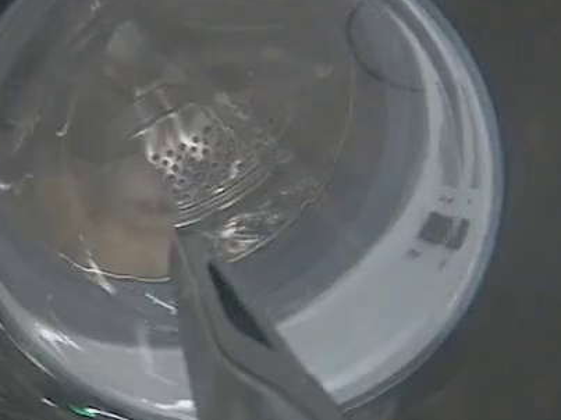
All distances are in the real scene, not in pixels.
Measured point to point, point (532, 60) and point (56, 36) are 0.27 m apart.
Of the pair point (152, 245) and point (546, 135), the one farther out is point (152, 245).
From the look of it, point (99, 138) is 0.47 m from the camera.
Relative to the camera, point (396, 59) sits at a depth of 0.47 m.
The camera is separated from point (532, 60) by 0.43 m.
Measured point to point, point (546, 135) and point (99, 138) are 0.27 m apart.
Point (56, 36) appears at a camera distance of 0.43 m.
